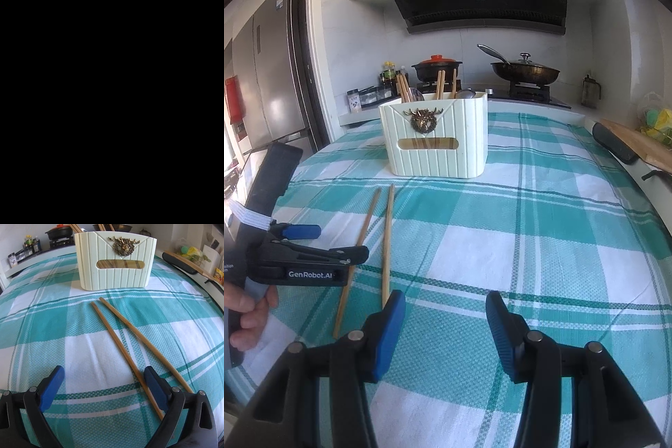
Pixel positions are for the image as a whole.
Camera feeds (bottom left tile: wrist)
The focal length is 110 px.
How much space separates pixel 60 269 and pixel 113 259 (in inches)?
10.22

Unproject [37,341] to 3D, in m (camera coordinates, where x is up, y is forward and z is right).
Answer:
(-0.008, 0.129, -0.108)

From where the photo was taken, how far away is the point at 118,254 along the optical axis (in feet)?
0.49

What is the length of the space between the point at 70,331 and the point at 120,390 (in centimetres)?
10.2

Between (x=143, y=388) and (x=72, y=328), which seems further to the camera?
(x=72, y=328)

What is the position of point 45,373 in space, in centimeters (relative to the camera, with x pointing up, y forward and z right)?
(-4.6, 10.4, -8.0)

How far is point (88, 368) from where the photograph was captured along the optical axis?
0.11 m

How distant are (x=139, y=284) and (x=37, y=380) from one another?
257 mm

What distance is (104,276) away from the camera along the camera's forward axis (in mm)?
182

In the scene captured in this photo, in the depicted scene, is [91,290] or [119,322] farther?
[91,290]

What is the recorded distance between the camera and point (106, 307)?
0.17 m

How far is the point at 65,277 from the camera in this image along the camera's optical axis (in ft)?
0.81

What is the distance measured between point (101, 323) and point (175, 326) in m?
0.13

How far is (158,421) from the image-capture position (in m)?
0.08

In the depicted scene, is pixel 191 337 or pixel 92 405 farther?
pixel 191 337

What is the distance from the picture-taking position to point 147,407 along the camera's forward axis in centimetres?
9.1

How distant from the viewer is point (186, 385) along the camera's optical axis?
0.10 metres

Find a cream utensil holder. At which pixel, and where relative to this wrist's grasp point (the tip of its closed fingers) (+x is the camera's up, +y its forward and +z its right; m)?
[115, 261], offset (0.174, 0.031, 0.020)
